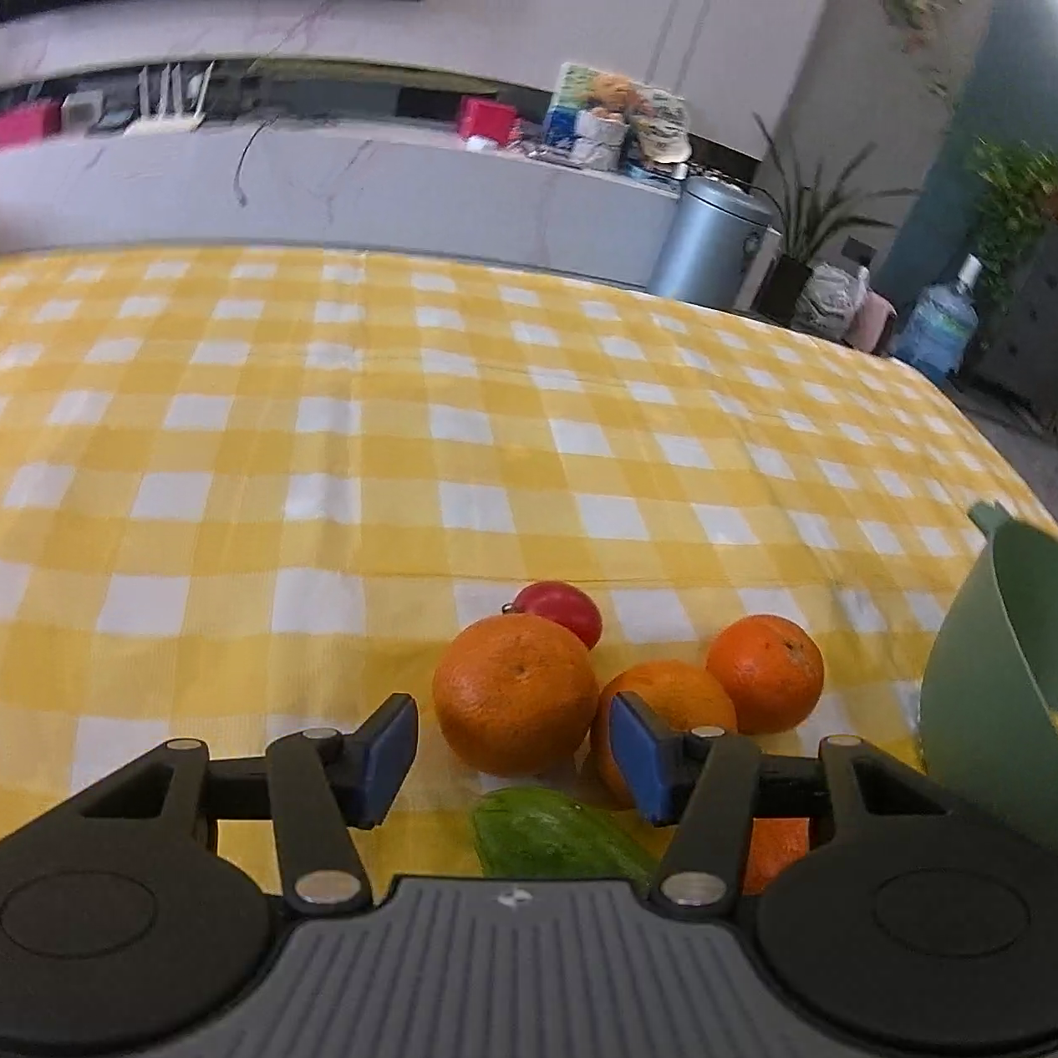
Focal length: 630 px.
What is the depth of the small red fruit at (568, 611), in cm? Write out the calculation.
Physical size ≈ 2.9 cm
Opposite edges: (520, 591), (601, 626)
Size in pixels = √((601 - 520)² + (626 - 591)²) = 88 px
Depth = focal length · physical size / size in pixels = 630 · 2.9 / 88 = 20.8 cm
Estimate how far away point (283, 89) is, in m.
1.263
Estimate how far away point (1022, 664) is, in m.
0.151
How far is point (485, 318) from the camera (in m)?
0.377
